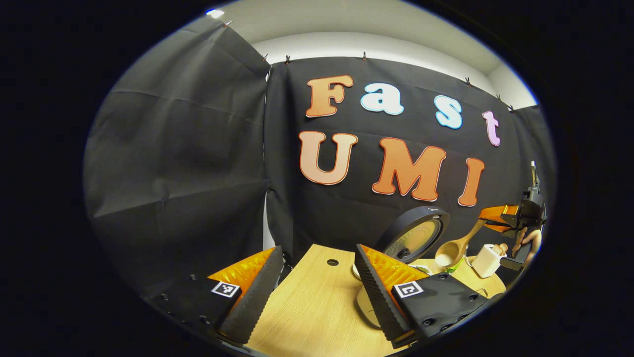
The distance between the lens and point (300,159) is 91.8 centimetres.
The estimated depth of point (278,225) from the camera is 103.8 centimetres.
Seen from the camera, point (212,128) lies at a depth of 54.1 centimetres.
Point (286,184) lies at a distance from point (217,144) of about 53.2 centimetres.
